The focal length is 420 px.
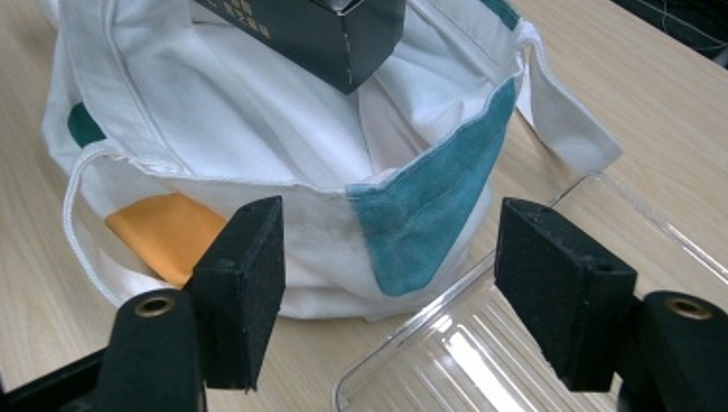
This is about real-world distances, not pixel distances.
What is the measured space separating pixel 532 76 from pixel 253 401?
7.69 inches

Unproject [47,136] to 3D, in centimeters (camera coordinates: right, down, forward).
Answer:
(-17.8, -3.9, 22.9)

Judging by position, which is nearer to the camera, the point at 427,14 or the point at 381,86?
the point at 427,14

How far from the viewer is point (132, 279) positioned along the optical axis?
193 millimetres

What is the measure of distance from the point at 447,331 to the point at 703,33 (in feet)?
5.946

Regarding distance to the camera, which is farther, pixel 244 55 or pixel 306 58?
pixel 244 55

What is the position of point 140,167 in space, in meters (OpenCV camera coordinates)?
(-0.099, -0.017, 0.182)

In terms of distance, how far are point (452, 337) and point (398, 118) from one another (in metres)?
0.138

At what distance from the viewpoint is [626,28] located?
0.394m

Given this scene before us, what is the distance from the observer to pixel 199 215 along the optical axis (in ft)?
0.717

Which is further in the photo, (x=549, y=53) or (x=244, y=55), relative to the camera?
(x=549, y=53)

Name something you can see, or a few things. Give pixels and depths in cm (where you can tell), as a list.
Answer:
- box [333, 16]: 16.1 cm
- bag [238, 115]

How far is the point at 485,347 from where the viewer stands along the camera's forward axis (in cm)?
22.2

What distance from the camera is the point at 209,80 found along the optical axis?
0.285 meters

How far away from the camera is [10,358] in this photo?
197 mm

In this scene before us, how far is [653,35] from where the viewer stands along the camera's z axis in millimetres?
392

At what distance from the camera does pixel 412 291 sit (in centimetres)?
17.6

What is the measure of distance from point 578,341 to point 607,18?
0.432 meters
